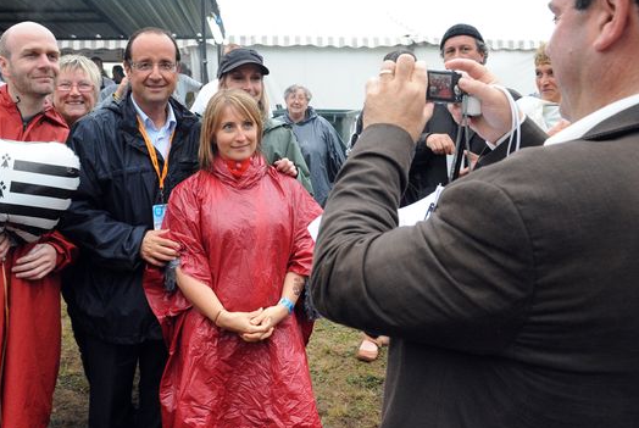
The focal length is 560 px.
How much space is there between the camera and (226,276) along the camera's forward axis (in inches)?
95.5

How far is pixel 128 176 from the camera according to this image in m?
2.60

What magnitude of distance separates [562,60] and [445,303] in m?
0.48

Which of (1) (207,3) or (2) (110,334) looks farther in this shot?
(1) (207,3)

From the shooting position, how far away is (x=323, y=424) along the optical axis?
3642 mm

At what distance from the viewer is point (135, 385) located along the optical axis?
4018 millimetres

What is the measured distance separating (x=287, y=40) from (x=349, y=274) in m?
11.0

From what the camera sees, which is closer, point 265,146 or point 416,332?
point 416,332

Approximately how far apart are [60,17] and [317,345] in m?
6.41

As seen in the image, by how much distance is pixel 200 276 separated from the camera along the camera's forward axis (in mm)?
2402

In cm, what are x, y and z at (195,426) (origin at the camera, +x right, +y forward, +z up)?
(-51, 233, -87)

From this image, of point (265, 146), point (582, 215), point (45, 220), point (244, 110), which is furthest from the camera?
point (265, 146)

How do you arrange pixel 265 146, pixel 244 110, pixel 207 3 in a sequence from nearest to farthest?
pixel 244 110, pixel 265 146, pixel 207 3

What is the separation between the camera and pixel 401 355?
1076 millimetres

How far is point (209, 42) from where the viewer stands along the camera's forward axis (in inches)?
356

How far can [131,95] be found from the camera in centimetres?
272

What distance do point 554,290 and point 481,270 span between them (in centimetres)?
10

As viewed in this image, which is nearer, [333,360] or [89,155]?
[89,155]

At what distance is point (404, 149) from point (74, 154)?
70.0 inches

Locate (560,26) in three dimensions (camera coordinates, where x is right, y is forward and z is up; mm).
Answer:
(411, 986, 322)

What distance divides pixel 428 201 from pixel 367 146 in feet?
1.96

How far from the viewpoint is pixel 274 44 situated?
36.9ft

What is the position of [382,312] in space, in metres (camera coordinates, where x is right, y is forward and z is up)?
(0.10, 0.91, -0.16)
